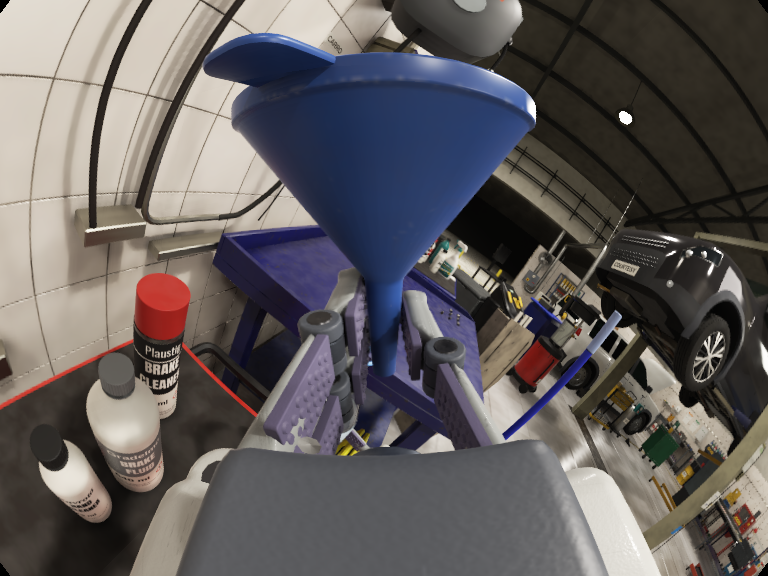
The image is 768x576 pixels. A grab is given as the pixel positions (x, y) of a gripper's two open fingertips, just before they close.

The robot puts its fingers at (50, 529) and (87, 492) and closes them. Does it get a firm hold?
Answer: No

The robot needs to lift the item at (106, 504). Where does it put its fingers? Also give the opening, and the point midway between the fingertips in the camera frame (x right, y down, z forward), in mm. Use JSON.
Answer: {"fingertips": [[42, 481], [79, 446]], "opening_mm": 54, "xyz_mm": [-260, 141, 84]}

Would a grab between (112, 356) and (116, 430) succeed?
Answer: Yes

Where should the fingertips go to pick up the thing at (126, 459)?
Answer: [[83, 402], [157, 395]]

